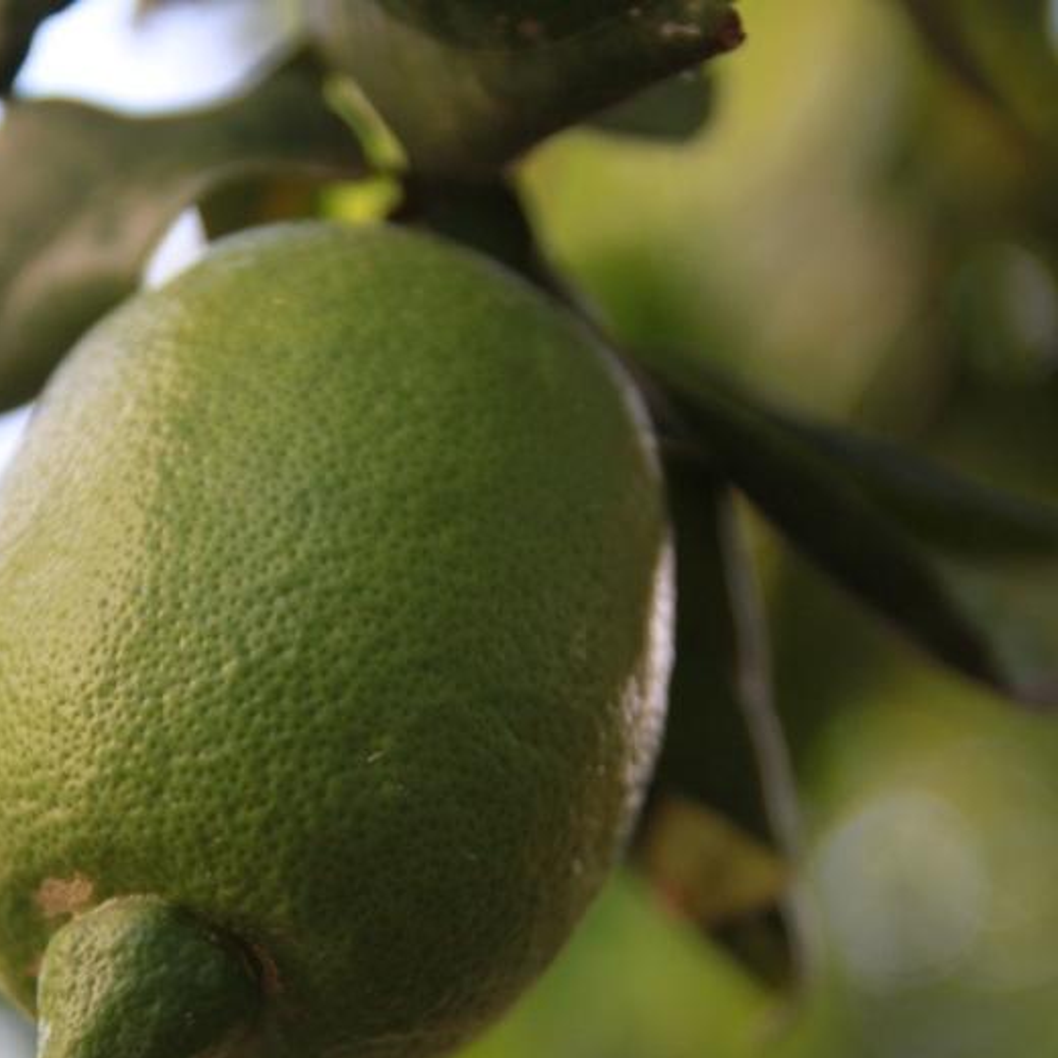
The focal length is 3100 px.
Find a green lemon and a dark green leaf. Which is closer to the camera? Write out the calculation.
Green lemon: at (298, 676), depth ~ 24.5 cm
Dark green leaf: at (723, 749), depth ~ 30.1 cm
Comparison: 24.5 < 30.1
Closer: green lemon
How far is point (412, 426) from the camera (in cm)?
25.5
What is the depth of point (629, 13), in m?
0.238
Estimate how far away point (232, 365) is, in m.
0.261
